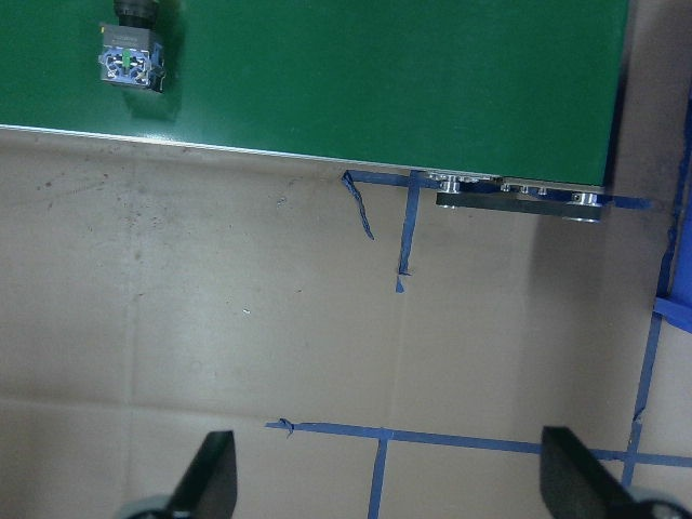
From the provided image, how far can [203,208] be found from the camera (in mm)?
457

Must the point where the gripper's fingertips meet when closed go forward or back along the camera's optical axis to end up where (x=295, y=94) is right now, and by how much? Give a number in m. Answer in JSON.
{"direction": "forward", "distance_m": 0.220}

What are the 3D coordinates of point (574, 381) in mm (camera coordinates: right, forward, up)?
(213, 473, -114)

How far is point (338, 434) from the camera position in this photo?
480 mm

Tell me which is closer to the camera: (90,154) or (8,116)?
(8,116)

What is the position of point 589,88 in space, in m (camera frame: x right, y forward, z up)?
(0.181, 0.377, 0.129)

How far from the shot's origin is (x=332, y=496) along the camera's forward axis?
0.488m

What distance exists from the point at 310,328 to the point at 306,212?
0.353 feet

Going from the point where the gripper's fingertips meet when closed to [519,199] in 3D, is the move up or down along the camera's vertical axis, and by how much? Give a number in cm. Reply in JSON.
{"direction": "up", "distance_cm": 10.5}

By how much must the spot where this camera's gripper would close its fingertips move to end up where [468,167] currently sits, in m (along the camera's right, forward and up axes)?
(0.080, 0.222, 0.128)

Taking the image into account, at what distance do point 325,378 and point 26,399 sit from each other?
288 millimetres

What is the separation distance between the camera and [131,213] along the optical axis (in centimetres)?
45.8

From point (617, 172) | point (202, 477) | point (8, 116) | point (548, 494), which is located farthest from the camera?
point (617, 172)

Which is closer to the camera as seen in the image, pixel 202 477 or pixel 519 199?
pixel 202 477

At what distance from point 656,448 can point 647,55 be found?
36.4 centimetres

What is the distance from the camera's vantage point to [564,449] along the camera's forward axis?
13.0 cm

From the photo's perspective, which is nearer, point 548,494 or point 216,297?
point 548,494

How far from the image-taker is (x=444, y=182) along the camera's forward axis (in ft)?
1.340

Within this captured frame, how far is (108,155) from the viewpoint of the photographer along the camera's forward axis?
17.80 inches

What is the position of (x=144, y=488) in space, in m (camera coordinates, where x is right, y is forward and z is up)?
(-0.199, 0.489, -0.223)

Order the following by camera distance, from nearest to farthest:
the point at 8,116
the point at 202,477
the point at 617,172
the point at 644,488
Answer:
the point at 202,477, the point at 8,116, the point at 617,172, the point at 644,488

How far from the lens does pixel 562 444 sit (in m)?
0.132

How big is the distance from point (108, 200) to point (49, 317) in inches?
4.93

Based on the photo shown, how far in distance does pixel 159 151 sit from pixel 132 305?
14.4cm

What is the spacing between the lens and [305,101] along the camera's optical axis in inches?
14.96

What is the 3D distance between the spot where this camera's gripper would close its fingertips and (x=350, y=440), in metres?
0.341

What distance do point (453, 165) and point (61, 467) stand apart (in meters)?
0.464
